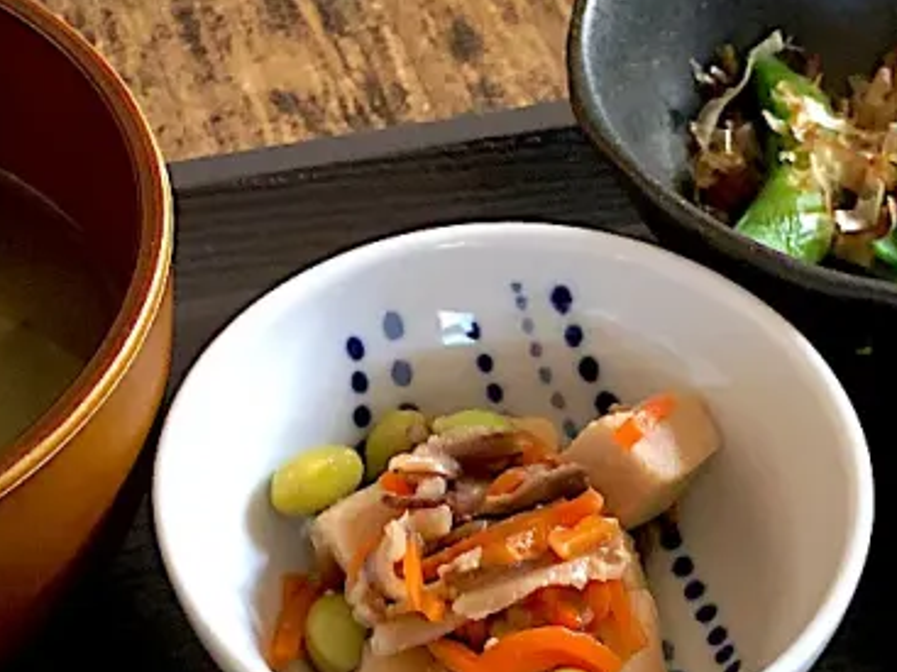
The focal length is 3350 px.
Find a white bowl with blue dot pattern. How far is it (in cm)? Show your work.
Location: (560, 370)
Edges: (167, 431), (866, 531)
Apparent size = √((866 - 167)² + (531 - 431)²) = 706 px
Physical size ≈ 10.5 cm
Depth = focal length · physical size / apparent size = 3350 · 10.5 / 706 = 49.8 cm
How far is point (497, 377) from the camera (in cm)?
51.4
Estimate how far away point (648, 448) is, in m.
0.492
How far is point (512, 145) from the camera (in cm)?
56.1
